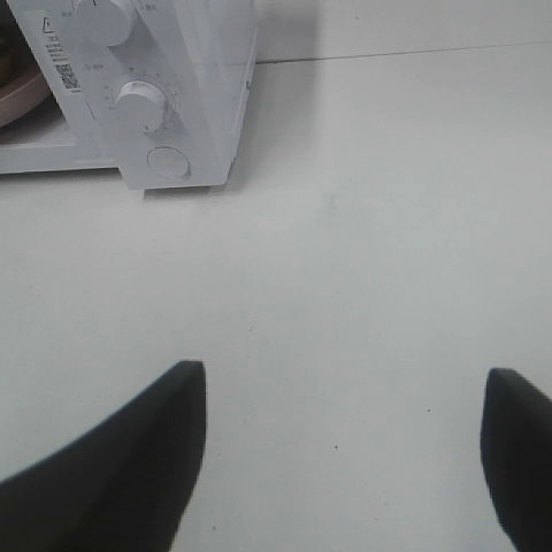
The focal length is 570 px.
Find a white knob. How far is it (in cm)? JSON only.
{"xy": [105, 22], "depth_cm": 40.1}
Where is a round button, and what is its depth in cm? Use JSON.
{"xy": [167, 161], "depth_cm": 51.1}
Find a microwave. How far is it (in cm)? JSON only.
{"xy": [133, 86], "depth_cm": 44.8}
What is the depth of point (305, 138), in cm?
59.7
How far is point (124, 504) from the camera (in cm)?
7.5
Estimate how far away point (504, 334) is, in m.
0.420
